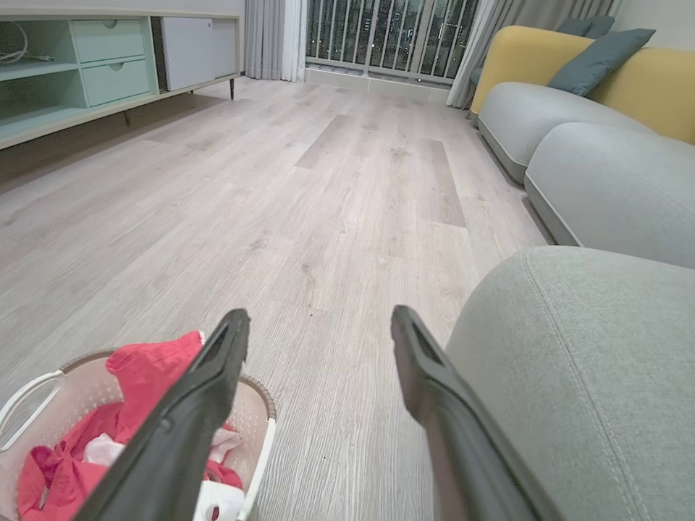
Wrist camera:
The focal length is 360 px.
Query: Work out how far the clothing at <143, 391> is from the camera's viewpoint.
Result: 18.8 in
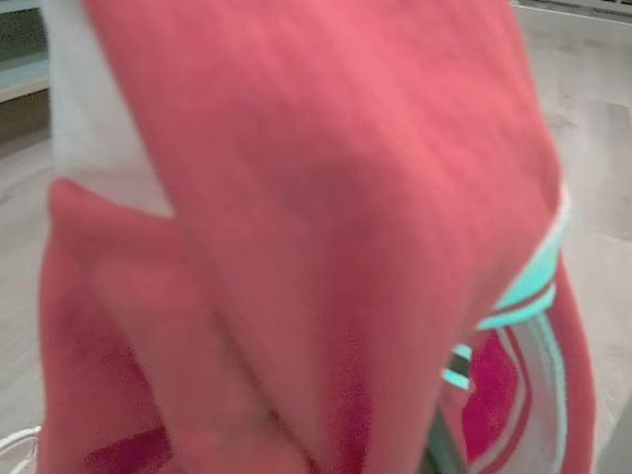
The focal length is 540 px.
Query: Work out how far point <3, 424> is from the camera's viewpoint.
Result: 29.0 in
